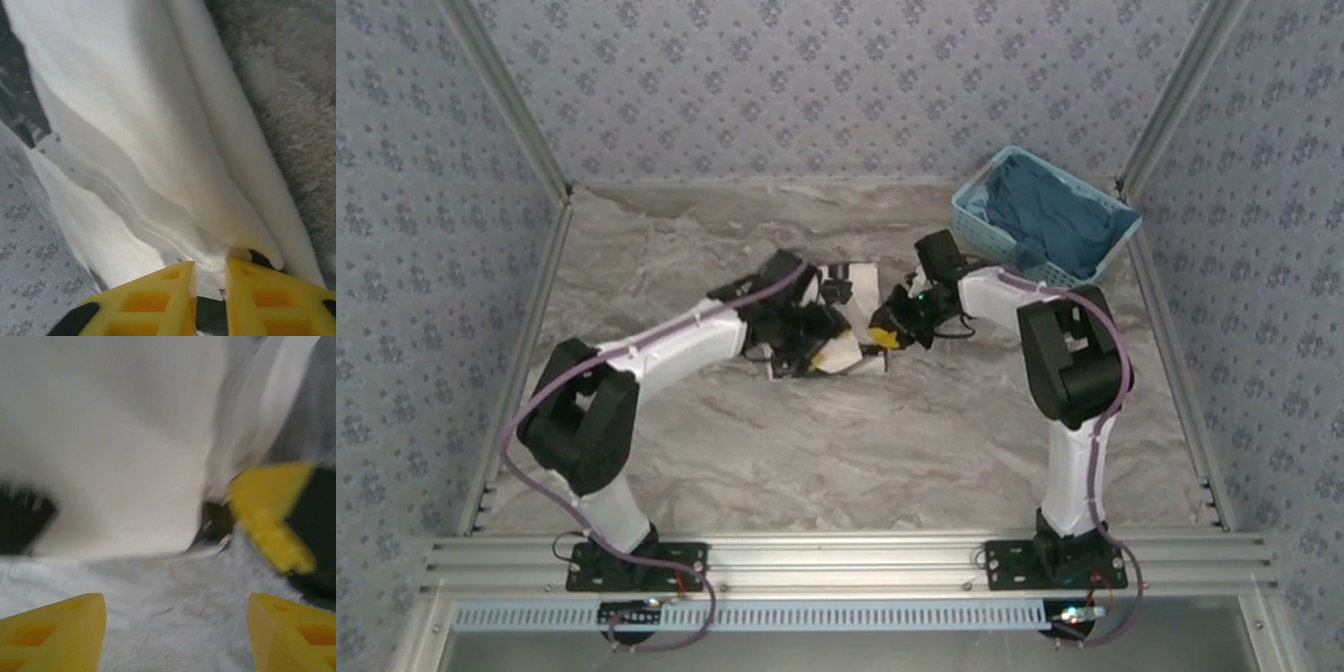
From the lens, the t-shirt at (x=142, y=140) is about 83 mm away.
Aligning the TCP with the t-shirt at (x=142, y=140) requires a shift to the left.
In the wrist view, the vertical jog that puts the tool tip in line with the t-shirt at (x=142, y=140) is 44 mm up.
